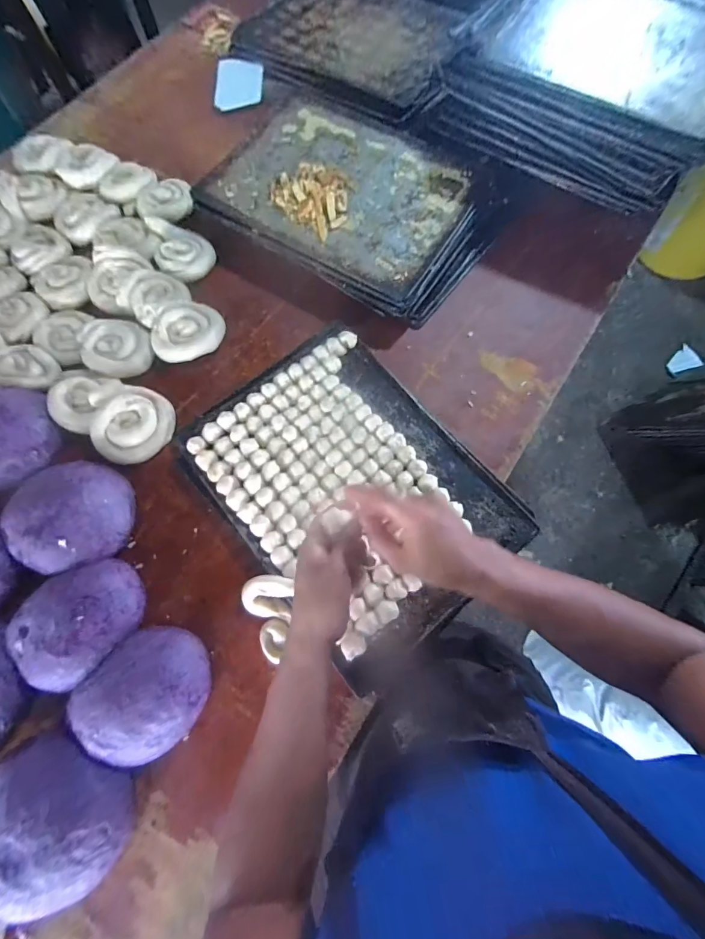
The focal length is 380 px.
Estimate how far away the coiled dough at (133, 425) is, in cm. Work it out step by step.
Edge pixels: (89, 426), (176, 426)
True size ~ 13.6 cm
Apparent size = 176 - 89 = 87 px
Distance = focal length * true size / apparent size = 380 * 13.6 / 87 = 59.4 cm
